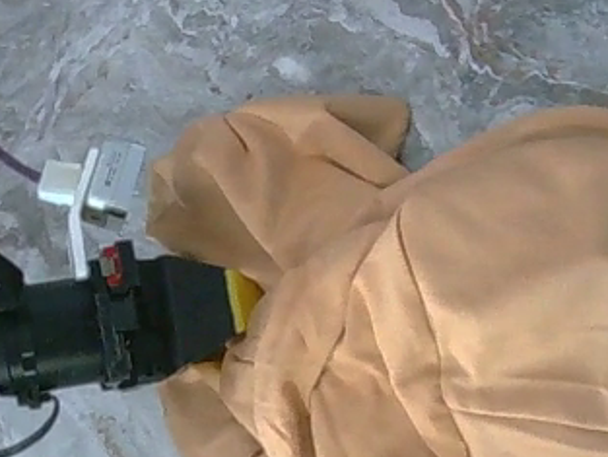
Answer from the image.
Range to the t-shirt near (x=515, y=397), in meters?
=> 0.271 meters
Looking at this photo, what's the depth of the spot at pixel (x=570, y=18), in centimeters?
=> 36.1 centimeters
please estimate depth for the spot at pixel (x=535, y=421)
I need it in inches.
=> 10.5 inches
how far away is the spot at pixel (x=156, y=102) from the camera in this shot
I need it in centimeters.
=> 53.8 centimeters
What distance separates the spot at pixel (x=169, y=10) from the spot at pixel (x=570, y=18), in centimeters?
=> 29.3 centimeters
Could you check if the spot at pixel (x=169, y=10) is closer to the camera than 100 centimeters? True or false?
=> true
